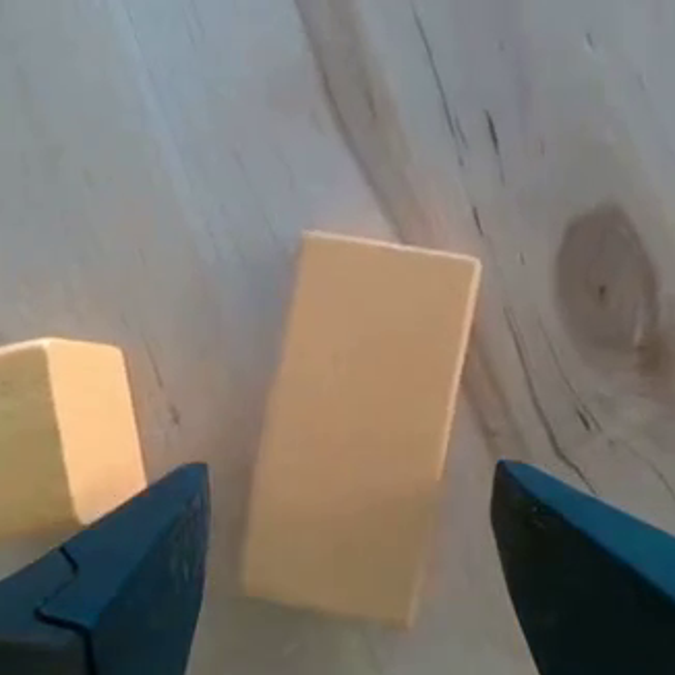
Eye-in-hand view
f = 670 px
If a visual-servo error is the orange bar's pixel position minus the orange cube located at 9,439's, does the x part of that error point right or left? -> right
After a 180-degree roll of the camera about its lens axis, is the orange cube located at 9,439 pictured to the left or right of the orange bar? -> right
